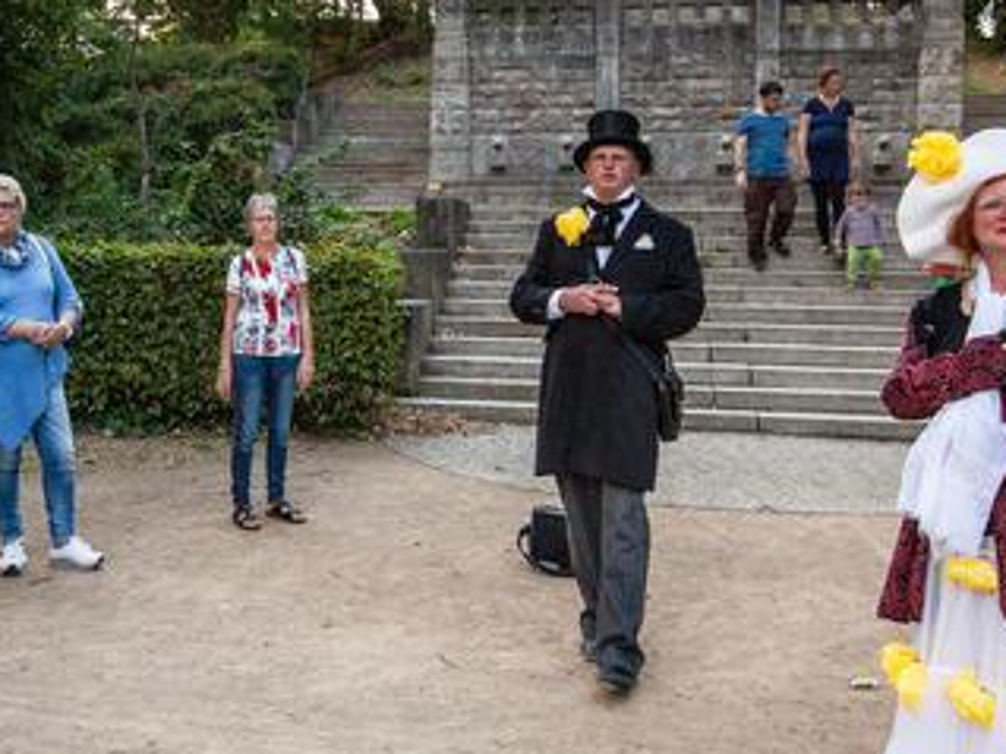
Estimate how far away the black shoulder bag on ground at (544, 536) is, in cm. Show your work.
Edge pixels: (544, 504), (544, 575)
True size ~ 34.9 cm
Size in the image = 575 - 504 = 71 px
Focal length ~ 1160 px
Distance = focal length * true size / size in the image = 1160 * 34.9 / 71 = 570.2 cm
